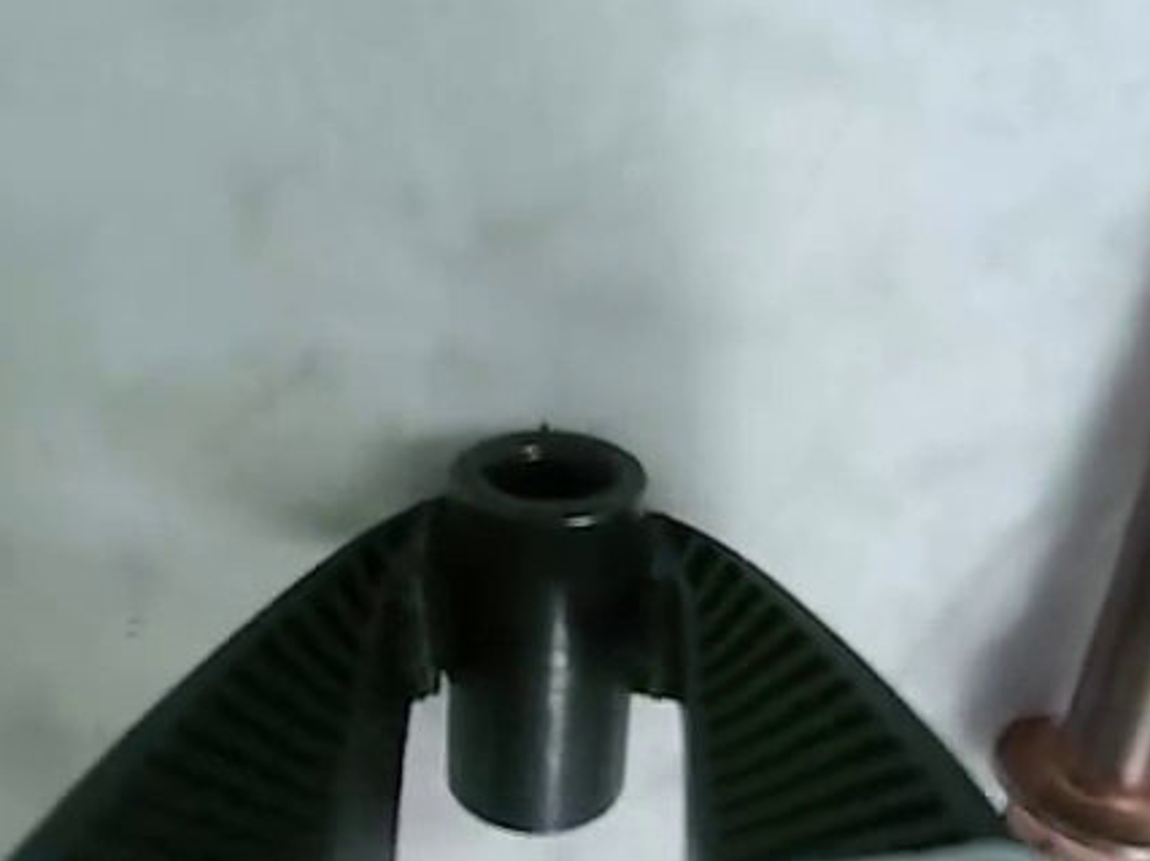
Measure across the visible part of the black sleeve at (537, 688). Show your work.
True size: about 4.3 cm
Opposite edges: (537, 433), (537, 832)
Size in pixels = 832 - 433 = 399 px
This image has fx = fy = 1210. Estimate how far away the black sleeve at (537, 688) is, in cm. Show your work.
Depth = focal length * true size / size in pixels = 1210 * 4.3 / 399 = 13.0 cm
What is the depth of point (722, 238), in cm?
12.5
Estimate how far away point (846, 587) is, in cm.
14.1
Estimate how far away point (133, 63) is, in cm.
11.7
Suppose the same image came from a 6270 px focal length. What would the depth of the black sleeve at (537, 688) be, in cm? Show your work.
Depth = focal length * true size / size in pixels = 6270 * 4.3 / 399 = 67.6 cm
